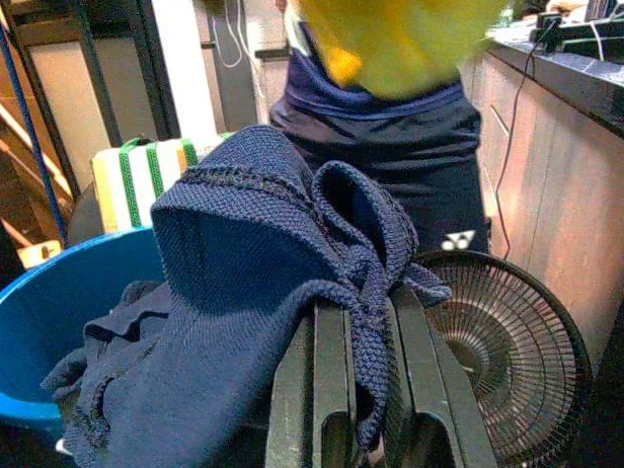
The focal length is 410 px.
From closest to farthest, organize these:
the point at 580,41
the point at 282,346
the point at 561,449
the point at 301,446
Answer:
the point at 301,446, the point at 282,346, the point at 561,449, the point at 580,41

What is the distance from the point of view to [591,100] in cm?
63.5

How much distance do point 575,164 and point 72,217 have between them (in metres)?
0.840

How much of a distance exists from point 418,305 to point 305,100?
0.599 meters

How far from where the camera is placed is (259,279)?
0.315ft

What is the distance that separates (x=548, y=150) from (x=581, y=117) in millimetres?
164

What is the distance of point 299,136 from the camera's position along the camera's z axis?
653mm

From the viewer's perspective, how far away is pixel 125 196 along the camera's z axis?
564 mm

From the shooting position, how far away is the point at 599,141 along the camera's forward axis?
2.046 ft

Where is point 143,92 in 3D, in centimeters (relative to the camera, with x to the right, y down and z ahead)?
(-41.8, -35.0, 100.9)

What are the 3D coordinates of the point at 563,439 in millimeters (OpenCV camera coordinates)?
(320, 261, 521)

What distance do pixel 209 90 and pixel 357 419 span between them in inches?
48.36

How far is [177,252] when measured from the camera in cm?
10.8

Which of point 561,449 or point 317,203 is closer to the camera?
point 317,203

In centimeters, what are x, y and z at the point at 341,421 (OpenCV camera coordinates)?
(0.5, 3.1, 6.7)

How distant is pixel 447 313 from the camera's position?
1.977 feet

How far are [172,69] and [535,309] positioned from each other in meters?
0.958

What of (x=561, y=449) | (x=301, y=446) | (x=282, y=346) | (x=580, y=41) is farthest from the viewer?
(x=580, y=41)

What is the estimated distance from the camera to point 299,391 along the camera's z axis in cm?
7.0

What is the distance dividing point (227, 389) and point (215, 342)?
0.046 ft

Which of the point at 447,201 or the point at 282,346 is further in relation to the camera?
the point at 447,201

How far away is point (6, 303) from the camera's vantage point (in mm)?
416
